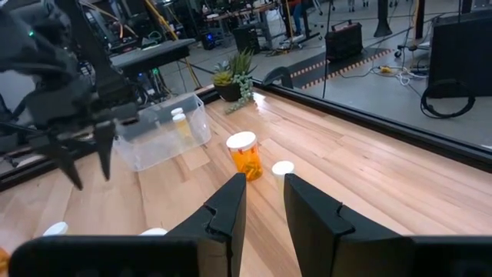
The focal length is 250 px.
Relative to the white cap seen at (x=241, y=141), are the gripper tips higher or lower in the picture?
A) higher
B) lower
B
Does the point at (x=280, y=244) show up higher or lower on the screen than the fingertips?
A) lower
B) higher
A
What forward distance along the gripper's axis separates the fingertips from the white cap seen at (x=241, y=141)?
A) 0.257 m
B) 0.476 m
A
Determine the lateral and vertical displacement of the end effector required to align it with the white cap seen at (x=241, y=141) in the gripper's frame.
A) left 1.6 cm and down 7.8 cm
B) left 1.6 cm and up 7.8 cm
A
